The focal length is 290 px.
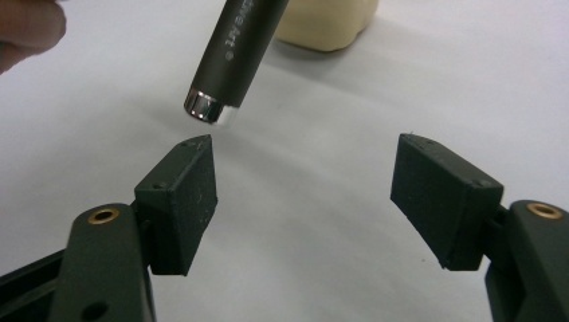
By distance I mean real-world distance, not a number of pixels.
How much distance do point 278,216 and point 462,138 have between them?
124 mm

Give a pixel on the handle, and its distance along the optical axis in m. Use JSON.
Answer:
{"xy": [235, 54], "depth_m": 0.098}

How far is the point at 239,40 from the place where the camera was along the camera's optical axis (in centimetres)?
9.7

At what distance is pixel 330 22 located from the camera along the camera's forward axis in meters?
0.22

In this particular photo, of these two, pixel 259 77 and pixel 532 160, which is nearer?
pixel 532 160

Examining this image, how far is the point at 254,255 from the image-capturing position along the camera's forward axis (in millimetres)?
156

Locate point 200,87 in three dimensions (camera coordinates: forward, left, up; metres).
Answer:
(0.100, 0.028, 0.025)

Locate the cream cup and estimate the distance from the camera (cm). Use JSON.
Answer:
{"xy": [325, 23], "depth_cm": 21.8}

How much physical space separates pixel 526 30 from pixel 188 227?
295 mm

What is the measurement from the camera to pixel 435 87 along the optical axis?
209 mm

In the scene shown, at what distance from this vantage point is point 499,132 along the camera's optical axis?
0.592ft

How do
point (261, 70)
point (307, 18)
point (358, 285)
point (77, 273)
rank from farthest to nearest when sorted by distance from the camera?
point (261, 70) > point (307, 18) > point (358, 285) > point (77, 273)

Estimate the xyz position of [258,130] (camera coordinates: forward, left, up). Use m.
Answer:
(0.207, 0.018, 0.021)

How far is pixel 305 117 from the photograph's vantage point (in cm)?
20.9

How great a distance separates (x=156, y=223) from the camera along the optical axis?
0.07 meters

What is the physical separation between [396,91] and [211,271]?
0.17 meters

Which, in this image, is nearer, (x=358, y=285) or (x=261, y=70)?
(x=358, y=285)

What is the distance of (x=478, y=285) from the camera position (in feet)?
0.44

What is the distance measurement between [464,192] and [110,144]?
0.761 feet
